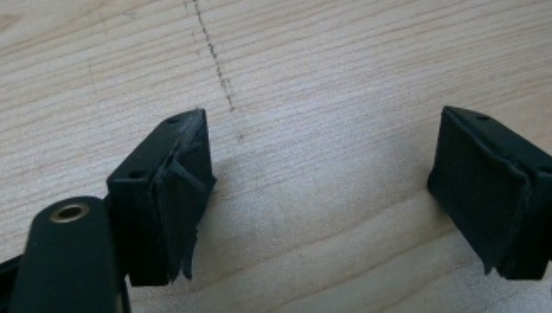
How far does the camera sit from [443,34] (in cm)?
13.1

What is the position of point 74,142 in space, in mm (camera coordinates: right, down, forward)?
(-64, -5, 121)

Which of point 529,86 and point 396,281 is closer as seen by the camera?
point 396,281

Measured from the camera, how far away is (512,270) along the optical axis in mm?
70

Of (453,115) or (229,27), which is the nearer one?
(453,115)

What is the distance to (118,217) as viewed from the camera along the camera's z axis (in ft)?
0.232

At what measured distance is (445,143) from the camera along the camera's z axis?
0.089 meters

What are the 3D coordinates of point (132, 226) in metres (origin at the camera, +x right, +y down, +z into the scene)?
(-0.027, 0.013, 0.071)

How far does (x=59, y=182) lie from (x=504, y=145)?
4.76 inches

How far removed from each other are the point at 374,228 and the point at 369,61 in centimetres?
6.0

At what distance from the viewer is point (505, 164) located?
0.223 ft

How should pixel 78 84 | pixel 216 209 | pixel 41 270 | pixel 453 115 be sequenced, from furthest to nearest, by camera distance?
pixel 78 84 → pixel 216 209 → pixel 453 115 → pixel 41 270

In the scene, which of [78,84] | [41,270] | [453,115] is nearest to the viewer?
[41,270]

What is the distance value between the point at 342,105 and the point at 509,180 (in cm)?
6.2

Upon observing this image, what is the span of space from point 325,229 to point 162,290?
4.7cm

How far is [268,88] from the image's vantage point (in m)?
0.125

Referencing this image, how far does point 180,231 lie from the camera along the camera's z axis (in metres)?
0.079

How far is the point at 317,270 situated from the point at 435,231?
0.117ft

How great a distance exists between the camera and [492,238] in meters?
0.073

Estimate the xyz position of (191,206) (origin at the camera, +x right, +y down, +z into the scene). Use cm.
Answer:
(-1.9, 1.1, 8.5)

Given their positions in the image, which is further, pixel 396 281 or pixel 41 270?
pixel 396 281

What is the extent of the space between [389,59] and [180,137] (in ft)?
0.269

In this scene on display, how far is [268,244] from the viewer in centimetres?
10.4
